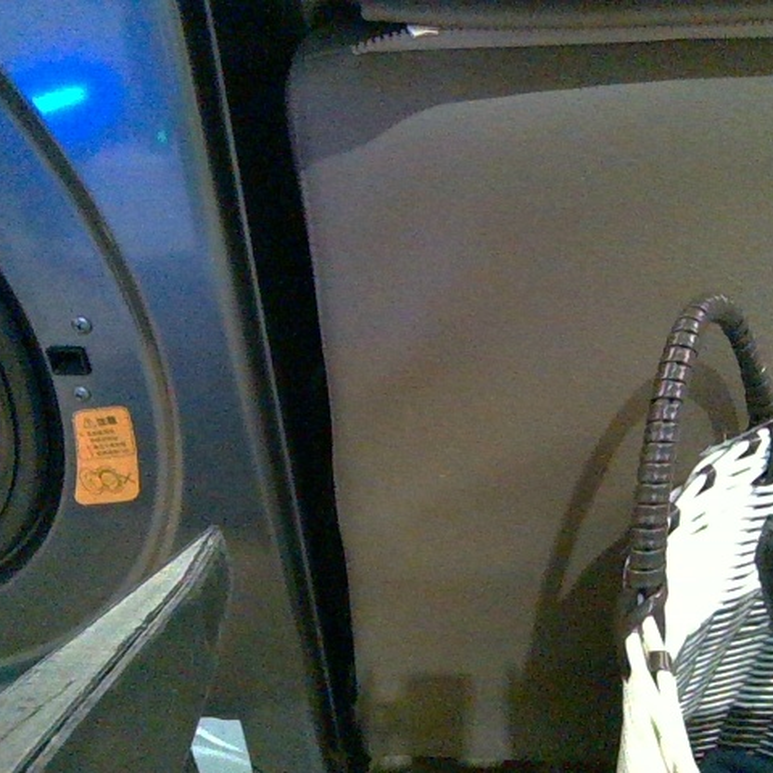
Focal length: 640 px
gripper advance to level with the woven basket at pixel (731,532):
14.6 cm
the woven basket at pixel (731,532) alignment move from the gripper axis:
right: 13.2 cm; down: 13.1 cm
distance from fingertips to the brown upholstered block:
21.2 cm
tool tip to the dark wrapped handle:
11.4 cm
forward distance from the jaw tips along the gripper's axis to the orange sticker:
19.0 cm
